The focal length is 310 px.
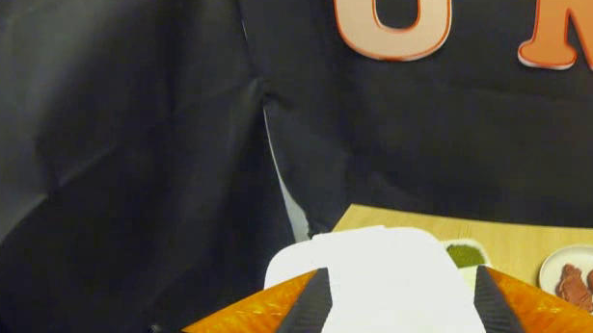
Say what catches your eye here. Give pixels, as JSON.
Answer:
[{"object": "white rice cooker", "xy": [383, 302]}]

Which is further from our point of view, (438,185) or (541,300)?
(438,185)

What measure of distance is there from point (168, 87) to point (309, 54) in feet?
1.231

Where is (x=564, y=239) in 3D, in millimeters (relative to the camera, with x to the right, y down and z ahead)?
(572, 204, 474)

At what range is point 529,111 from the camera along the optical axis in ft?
1.504

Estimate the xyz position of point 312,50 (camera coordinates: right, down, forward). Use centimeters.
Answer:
(2.7, -33.8, 75.0)

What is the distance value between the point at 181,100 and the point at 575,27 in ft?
2.845

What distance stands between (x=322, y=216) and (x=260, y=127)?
0.434 meters

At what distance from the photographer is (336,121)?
32.62 inches

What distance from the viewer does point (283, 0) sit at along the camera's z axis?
2.366ft

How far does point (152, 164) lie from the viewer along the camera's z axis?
68.4 centimetres

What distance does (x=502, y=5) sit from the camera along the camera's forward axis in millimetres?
389

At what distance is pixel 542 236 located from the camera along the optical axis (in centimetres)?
51.0

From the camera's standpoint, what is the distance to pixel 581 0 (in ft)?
0.910

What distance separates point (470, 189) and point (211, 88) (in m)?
0.732

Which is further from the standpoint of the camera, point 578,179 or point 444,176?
point 444,176

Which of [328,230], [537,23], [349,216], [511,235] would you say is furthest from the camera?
[328,230]

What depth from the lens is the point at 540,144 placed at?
0.475 meters
